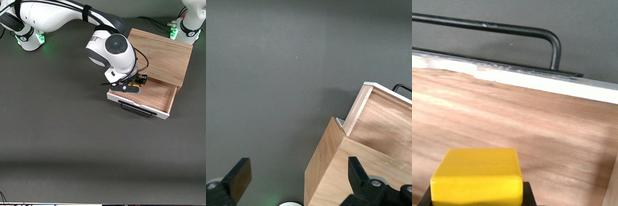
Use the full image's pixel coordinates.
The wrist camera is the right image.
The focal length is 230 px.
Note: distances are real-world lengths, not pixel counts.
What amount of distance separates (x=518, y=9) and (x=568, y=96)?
0.162m

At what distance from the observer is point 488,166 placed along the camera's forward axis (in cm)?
13.8

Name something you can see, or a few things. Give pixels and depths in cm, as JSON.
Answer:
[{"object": "drawer floor", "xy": [477, 120], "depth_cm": 24.0}, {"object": "block", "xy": [477, 200], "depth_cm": 12.3}]

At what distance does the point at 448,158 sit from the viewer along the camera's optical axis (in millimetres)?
151

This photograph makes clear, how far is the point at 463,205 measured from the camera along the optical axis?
0.122 m

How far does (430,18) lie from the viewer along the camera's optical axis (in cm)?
19.9

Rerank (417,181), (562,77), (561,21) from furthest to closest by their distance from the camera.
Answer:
(561,21) → (417,181) → (562,77)

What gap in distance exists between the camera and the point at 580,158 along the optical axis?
0.238m

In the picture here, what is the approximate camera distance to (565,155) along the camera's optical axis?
238mm

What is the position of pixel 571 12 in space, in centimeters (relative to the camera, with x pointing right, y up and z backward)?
(7.3, 11.8, -31.8)

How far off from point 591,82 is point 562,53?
0.152 meters

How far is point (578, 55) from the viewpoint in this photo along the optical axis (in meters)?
0.328

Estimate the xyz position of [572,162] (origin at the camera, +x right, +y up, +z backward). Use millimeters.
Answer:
(58, -60, -239)

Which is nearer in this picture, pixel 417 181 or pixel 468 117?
pixel 468 117

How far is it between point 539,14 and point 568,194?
0.230 metres

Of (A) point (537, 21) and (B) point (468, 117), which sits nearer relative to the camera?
(B) point (468, 117)

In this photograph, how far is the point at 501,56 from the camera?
341 mm

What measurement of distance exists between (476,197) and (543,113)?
0.416 feet
